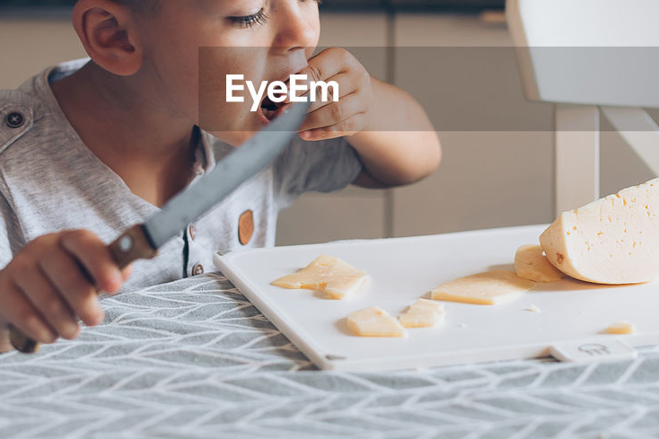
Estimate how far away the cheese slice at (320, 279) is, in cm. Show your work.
Endpoints: (272, 284), (368, 275)
Actual size ≈ 5.5 cm
Apparent size = √((368 - 272)² + (284 - 275)²) = 96 px
Focal length ≈ 1070 px
Distance from the camera = focal length · actual size / apparent size = 1070 · 5.5 / 96 = 61.3 cm
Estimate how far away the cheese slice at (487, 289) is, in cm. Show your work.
Endpoints: (430, 297), (530, 281)
Actual size ≈ 5.6 cm
Apparent size = √((530 - 430)² + (297 - 281)²) = 101 px
Distance from the camera = focal length · actual size / apparent size = 1070 · 5.6 / 101 = 59.3 cm
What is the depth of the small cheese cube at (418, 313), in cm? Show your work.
Endpoints: (398, 316), (444, 314)
Actual size ≈ 2.4 cm
Apparent size = √((444 - 398)² + (316 - 314)²) = 46 px
Distance from the camera = focal length · actual size / apparent size = 1070 · 2.4 / 46 = 55.8 cm
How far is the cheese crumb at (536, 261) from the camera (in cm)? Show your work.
Endpoints: (516, 274), (563, 274)
Actual size ≈ 2.7 cm
Apparent size = 563 - 516 = 47 px
Distance from the camera = focal length · actual size / apparent size = 1070 · 2.7 / 47 = 61.5 cm
